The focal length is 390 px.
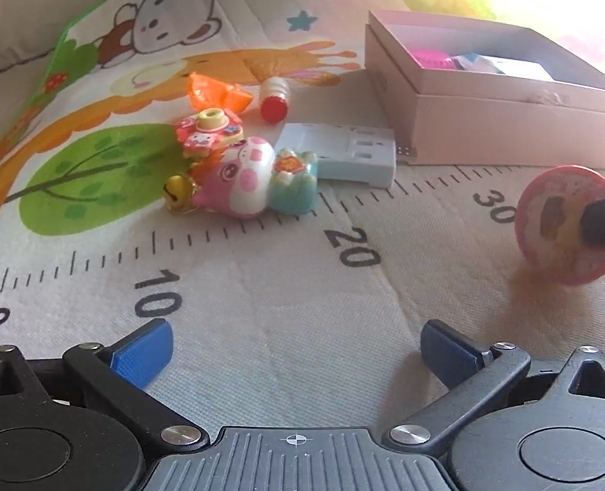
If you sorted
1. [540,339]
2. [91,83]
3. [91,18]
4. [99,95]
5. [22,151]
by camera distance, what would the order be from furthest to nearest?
[91,18] > [91,83] > [99,95] > [22,151] > [540,339]

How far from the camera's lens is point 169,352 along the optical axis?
0.14m

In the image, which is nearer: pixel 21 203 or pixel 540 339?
pixel 540 339

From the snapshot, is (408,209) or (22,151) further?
(22,151)

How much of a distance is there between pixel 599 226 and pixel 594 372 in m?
0.09

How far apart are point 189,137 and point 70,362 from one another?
200 mm

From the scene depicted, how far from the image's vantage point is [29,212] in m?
0.23

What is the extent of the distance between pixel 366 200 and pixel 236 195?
0.260 ft

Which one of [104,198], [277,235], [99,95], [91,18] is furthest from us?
[91,18]

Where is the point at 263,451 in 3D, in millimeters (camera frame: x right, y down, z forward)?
(-6, 34, 58)

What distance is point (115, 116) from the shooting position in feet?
1.06

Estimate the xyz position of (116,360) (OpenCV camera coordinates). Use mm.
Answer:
(-52, 33, 97)

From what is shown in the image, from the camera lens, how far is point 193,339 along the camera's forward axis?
0.523 ft

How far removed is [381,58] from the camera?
0.991 ft

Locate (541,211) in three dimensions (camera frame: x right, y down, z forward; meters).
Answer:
(0.110, -0.014, 0.154)

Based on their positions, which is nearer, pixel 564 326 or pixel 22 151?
pixel 564 326

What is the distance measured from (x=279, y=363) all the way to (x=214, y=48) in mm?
510

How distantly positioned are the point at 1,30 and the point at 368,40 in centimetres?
126.2

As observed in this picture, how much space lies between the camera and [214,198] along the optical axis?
201mm

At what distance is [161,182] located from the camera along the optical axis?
248 mm

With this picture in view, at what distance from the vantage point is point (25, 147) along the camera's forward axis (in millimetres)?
322

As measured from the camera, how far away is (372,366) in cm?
15.2

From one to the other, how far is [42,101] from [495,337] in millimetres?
719
